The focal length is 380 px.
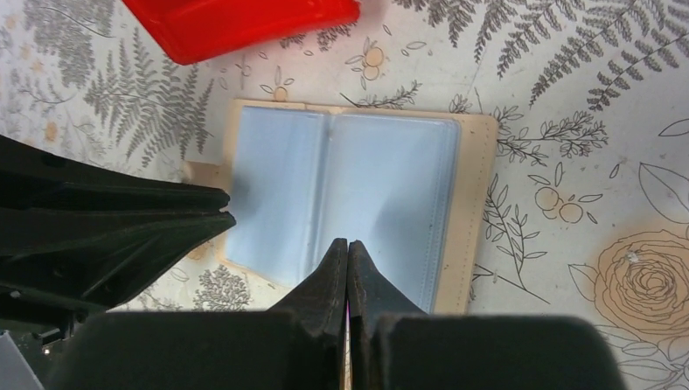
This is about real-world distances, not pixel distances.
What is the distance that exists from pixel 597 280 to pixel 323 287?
0.118m

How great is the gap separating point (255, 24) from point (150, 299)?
0.220 meters

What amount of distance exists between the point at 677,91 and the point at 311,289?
0.482 ft

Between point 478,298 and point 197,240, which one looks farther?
point 197,240

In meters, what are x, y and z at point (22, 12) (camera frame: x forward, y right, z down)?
(0.379, -0.318, -0.180)

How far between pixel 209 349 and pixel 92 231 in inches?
6.53

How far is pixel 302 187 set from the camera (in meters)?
0.211

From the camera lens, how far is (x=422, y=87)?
0.180m

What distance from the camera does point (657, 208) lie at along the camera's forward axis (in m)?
0.136

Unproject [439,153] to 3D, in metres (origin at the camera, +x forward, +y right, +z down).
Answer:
(0.170, 0.043, -0.019)

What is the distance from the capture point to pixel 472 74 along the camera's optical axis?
0.168 m

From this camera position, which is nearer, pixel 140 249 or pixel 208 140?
pixel 140 249

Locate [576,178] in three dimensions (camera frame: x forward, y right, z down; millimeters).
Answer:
(149, 93, -6)

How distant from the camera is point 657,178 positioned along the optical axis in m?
0.136

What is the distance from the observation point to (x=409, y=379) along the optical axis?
1.17 inches

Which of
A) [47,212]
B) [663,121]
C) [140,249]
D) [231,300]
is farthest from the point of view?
[231,300]

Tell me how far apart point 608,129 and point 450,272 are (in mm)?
86

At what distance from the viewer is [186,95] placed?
0.262 metres

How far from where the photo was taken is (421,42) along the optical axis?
180mm

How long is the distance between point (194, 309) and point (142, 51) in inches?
7.65

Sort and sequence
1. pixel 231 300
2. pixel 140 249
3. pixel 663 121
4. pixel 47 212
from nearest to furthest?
pixel 663 121 < pixel 47 212 < pixel 140 249 < pixel 231 300

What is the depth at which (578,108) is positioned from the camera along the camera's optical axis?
0.148m
